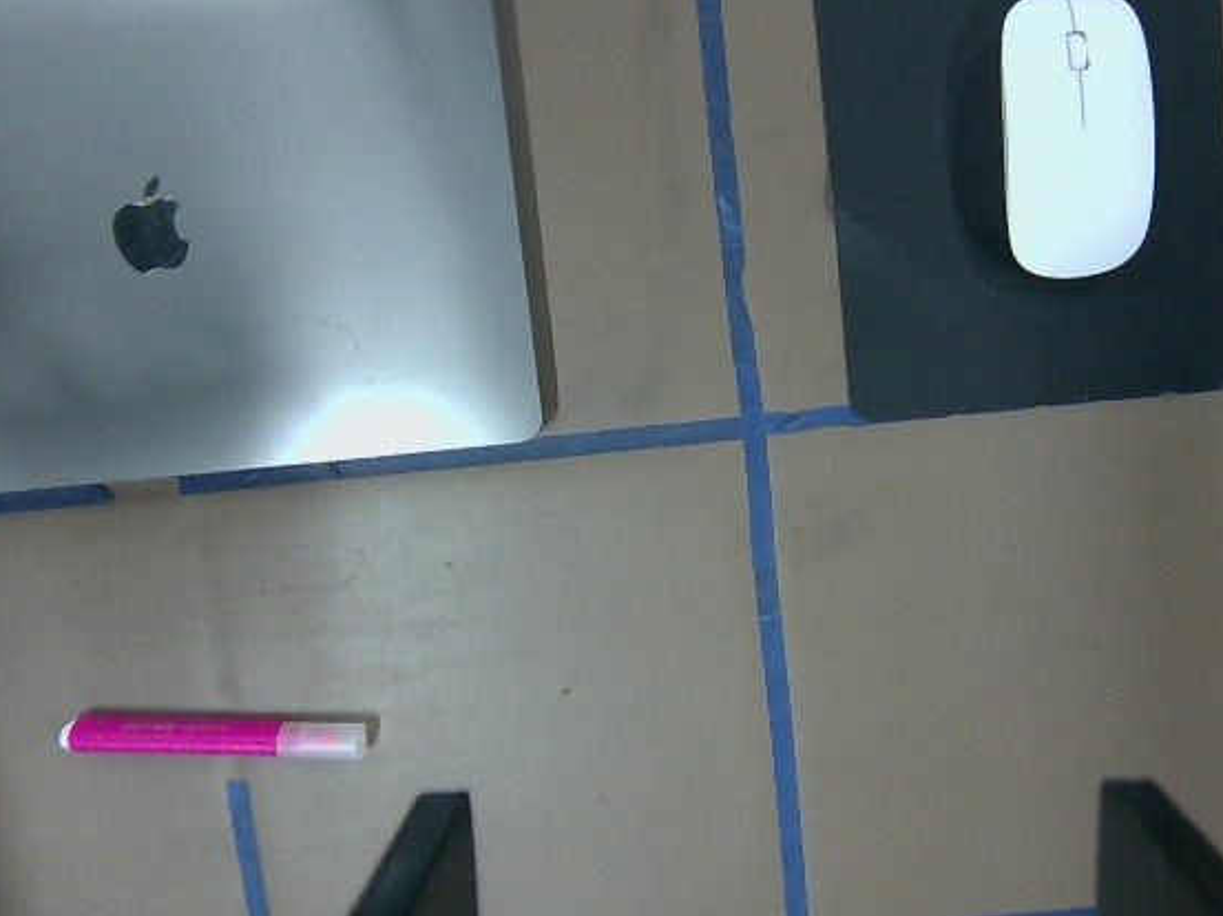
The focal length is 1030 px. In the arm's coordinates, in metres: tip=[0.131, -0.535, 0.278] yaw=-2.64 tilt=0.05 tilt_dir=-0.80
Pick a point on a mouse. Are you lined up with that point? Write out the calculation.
Mouse: at (1075, 60)
Spot straight below the gripper: (743, 532)
Error right in the picture ≈ 0.133 m
Error up in the picture ≈ 0.187 m
Picture right, in the arm's axes = (cos(yaw), sin(yaw)) = (cos(-2.64), sin(-2.64)) = (-0.877, -0.481)
Picture up, in the arm's axes = (-sin(yaw), cos(yaw)) = (0.481, -0.877)
Move = error right × picture right + error up × picture up = 0.133 × (-0.877, -0.481) + 0.187 × (0.481, -0.877) = (-0.027, -0.228) m
Target = tip + move = (0.131, -0.535) + (-0.027, -0.228) = (0.104, -0.763) m
Distance to move = √((-0.027)² + (-0.228)²) = 0.230 m
Lined up (within 0.02 m)? 0.230 ≥ 0.02, so no
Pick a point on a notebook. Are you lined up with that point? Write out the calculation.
Notebook: at (259, 244)
Spot straight below the gripper: (743, 532)
Error right in the picture ≈ -0.197 m
Error up in the picture ≈ 0.127 m
Picture right, in the arm's axes = (cos(yaw), sin(yaw)) = (cos(-2.64), sin(-2.64)) = (-0.877, -0.481)
Picture up, in the arm's axes = (-sin(yaw), cos(yaw)) = (0.481, -0.877)
Move = error right × picture right + error up × picture up = -0.197 × (-0.877, -0.481) + 0.127 × (0.481, -0.877) = (0.234, -0.017) m
Target = tip + move = (0.131, -0.535) + (0.234, -0.017) = (0.365, -0.552) m
Distance to move = √(0.234² + (-0.017)²) = 0.235 m
Lined up (within 0.02 m)? 0.235 ≥ 0.02, so no
